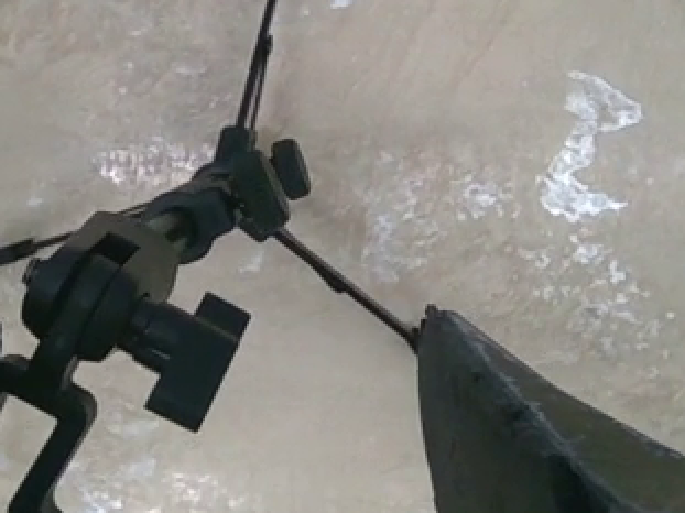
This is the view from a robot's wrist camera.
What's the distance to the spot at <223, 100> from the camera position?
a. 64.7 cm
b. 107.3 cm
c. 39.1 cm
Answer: c. 39.1 cm
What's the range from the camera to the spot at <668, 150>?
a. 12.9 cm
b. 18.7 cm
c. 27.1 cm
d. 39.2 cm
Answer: d. 39.2 cm
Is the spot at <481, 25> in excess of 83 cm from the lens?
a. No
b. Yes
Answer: a. No
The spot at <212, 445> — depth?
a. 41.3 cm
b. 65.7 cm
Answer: a. 41.3 cm
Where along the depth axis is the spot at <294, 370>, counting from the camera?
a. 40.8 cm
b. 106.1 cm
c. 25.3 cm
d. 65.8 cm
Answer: a. 40.8 cm
